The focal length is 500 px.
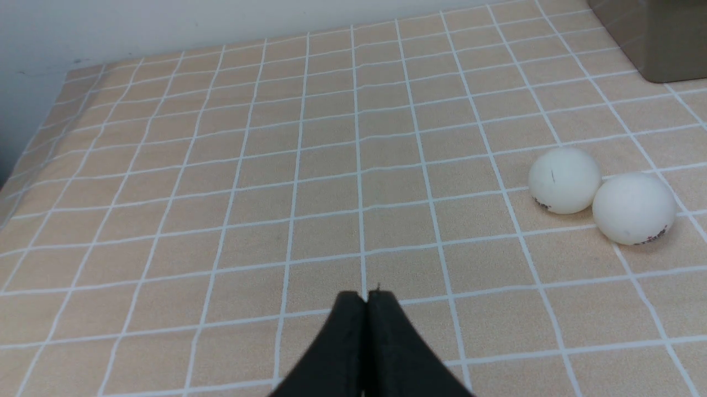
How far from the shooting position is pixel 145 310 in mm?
301

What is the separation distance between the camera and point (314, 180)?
364mm

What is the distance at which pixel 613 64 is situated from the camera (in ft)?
1.338

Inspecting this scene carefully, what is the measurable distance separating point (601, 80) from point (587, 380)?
0.259m

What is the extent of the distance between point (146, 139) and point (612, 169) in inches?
14.52

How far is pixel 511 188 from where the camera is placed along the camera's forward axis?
1.068 feet

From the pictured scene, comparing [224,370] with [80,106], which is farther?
[80,106]

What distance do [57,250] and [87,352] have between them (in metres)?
0.102

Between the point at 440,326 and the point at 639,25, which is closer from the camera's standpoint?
the point at 440,326

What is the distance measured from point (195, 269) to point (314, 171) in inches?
4.35

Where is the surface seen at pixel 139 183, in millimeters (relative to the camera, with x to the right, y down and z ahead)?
(-170, -17, 394)

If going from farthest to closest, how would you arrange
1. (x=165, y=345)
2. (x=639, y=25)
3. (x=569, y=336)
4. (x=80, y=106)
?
(x=80, y=106)
(x=639, y=25)
(x=165, y=345)
(x=569, y=336)

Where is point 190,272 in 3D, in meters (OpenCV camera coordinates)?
(-0.105, 0.043, 0.318)

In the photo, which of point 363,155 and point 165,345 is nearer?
point 165,345

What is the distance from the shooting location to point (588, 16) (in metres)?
0.471

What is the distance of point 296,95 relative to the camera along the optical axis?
453mm

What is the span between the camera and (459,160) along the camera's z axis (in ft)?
1.163

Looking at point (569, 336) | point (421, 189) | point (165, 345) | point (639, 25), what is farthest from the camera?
point (639, 25)

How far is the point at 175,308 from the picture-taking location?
0.299 meters

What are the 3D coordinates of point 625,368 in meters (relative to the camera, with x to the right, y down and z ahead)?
(0.125, 0.076, 0.232)

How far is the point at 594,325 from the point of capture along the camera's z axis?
0.248 metres

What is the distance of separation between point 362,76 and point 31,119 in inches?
17.60

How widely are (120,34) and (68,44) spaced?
64mm
